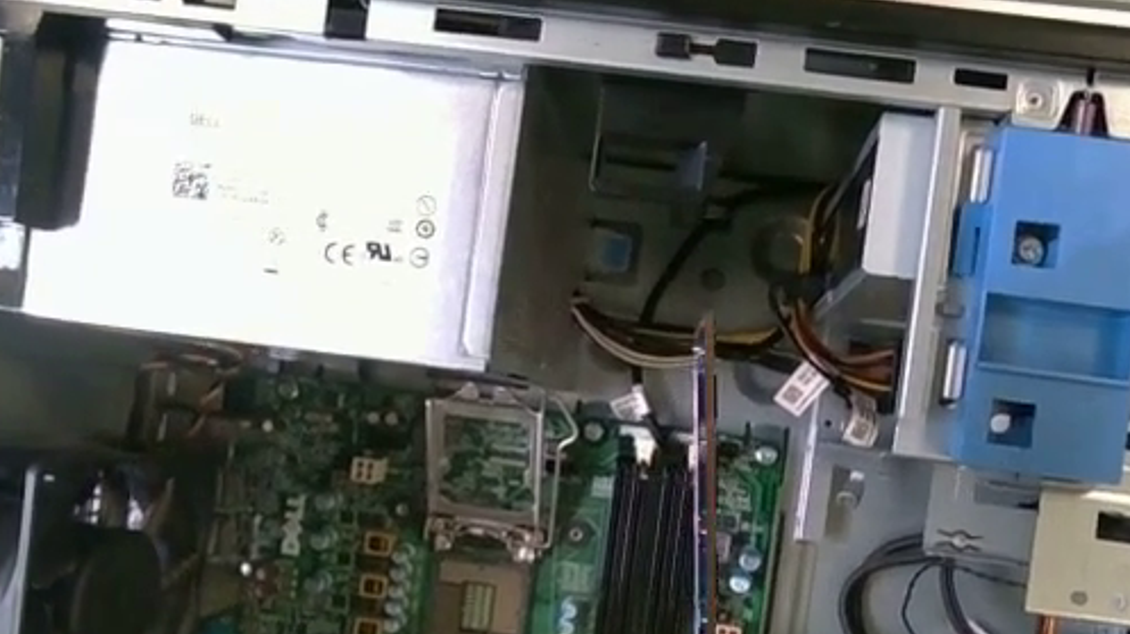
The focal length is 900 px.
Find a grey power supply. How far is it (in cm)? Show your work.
Pixel: (260, 201)
Edges: (86, 178), (484, 225)
Apparent size = sqrt((484 - 86)**2 + (225 - 178)**2) = 401 px
Actual size ~ 10.9 cm
Depth = focal length * actual size / apparent size = 900 * 10.9 / 401 = 24.5 cm
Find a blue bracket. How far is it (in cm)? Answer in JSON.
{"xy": [1053, 292], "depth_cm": 21.2}
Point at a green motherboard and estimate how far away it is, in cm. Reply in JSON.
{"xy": [351, 566], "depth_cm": 38.1}
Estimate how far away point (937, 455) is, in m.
0.22
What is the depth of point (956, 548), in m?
0.33
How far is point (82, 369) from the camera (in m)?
0.29
